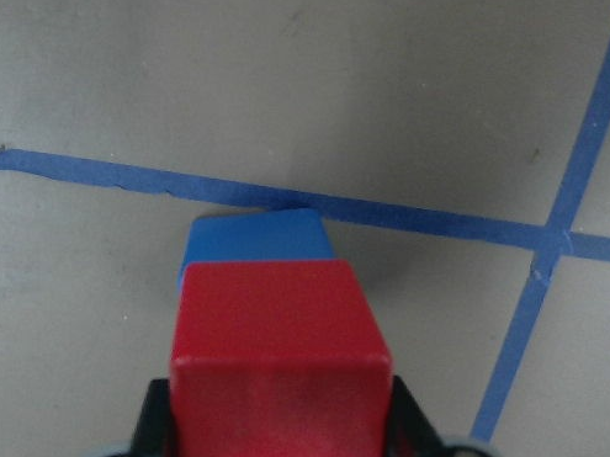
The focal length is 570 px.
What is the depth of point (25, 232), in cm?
22.4
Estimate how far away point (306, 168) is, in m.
0.213
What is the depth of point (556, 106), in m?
0.204
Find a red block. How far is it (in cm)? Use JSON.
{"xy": [282, 359], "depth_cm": 12.8}
